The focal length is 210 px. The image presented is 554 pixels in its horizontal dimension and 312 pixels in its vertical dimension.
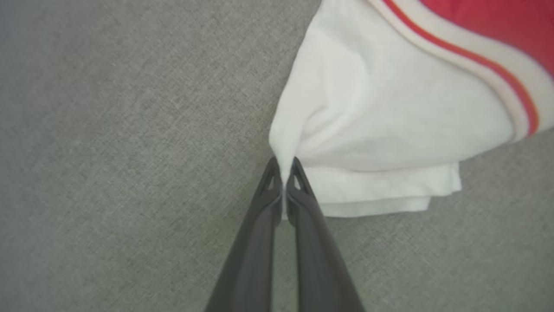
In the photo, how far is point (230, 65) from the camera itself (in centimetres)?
11.3

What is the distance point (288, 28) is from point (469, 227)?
15.0 cm

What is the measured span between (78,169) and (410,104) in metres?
0.187

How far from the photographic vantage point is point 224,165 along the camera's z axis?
11.4cm

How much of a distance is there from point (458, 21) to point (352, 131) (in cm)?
8.3

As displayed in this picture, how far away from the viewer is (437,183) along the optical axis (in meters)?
0.109

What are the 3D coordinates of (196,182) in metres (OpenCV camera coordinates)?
(-0.043, 0.018, 0.115)

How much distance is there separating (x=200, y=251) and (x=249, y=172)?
0.174 feet

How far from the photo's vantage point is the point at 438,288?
4.65 inches

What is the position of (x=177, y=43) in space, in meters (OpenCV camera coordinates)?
(-0.054, -0.058, 0.115)

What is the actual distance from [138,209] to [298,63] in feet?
0.390

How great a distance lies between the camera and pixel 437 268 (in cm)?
11.7

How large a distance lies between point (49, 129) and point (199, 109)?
95 millimetres

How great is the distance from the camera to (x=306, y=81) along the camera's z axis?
10.8 cm

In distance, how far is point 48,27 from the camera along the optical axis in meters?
0.122

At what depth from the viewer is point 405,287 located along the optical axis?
0.117m

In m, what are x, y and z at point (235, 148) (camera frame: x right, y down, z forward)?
(-0.022, 0.000, 0.114)

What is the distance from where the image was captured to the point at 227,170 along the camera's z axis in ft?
0.375
